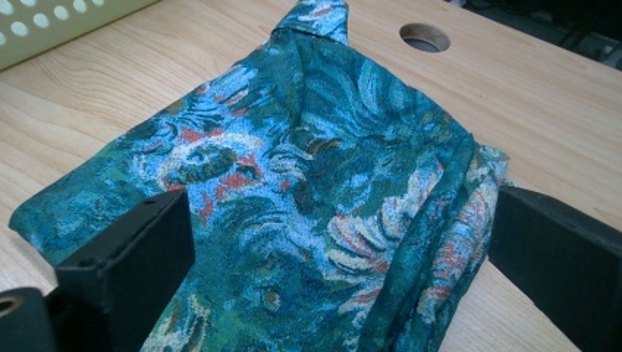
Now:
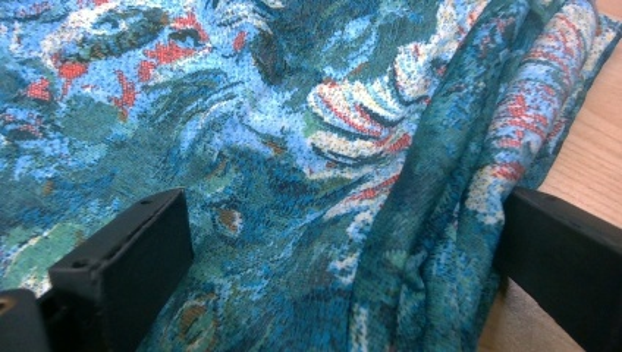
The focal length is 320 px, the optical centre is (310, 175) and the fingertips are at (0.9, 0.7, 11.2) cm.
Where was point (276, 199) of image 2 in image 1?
[303, 290]
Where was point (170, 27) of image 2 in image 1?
[237, 163]
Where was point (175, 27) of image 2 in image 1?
[240, 163]
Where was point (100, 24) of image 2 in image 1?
[192, 156]
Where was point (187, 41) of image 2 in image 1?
[247, 174]
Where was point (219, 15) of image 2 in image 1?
[273, 164]
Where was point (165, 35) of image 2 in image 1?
[233, 169]
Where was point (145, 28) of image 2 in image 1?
[221, 162]
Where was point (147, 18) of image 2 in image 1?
[222, 155]
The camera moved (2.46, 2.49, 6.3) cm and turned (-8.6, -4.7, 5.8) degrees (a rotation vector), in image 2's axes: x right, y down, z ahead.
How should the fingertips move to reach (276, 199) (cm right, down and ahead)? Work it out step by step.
In image 1: (303, 290)
Lens distortion: small
With the camera's turn undone = (303, 290) rotated by (8.6, 4.7, -5.8) degrees = (338, 237)
Shift in x = 338 − 276 = 62 px
Pixels from centre = 338 − 310 = 28 px
Depth = (focal length × move right − pixels from centre × move ahead) ÷ shift = (320 × 2.46 − 28 × 6.3) ÷ 62 = (787.2 − 176.4) ÷ 62 = 610.8 ÷ 62 = 9.9 cm
Right of the camera = (x − centre x) × depth ÷ focal length = (276 − 310) × 9.9 ÷ 320 = -1.1 cm
Down from the camera = (y − centre y) × depth ÷ focal length = (199 − 175) × 9.9 ÷ 320 = 0.7 cm
Offset = (right, down, depth) − fingertips = (-1.1, 0.7, 9.9) − (0.9, 0.7, 11.2) = (-2.0, 0.0, -1.3) cm
Would closing now pinch that exact spot? yes
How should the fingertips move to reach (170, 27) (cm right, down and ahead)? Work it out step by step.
In image 1: (237, 163)
Lens distortion: small
With the camera's turn undone = (237, 163) rotated by (8.6, 4.7, -5.8) degrees = (260, 121)
Shift in y = 121 − 27 = 94 px
Pixels from centre = 121 − 175 = -54 px
Depth = (focal length × move down − pixels from centre × move ahead) ÷ shift = (320 × 2.49 − (-54) × 6.3) ÷ 94 = (796.8 − (-340.2)) ÷ 94 = 1137 ÷ 94 = 12.1 cm
Right of the camera = (x − centre x) × depth ÷ focal length = (170 − 310) × 12.1 ÷ 320 = -5.3 cm
Down from the camera = (y − centre y) × depth ÷ focal length = (27 − 175) × 12.1 ÷ 320 = -5.6 cm
Offset = (right, down, depth) − fingertips = (-5.3, -5.6, 12.1) − (0.9, 0.7, 11.2) = (-6.2, -6.3, 0.9) cm
Would closing now pinch that exact spot? no
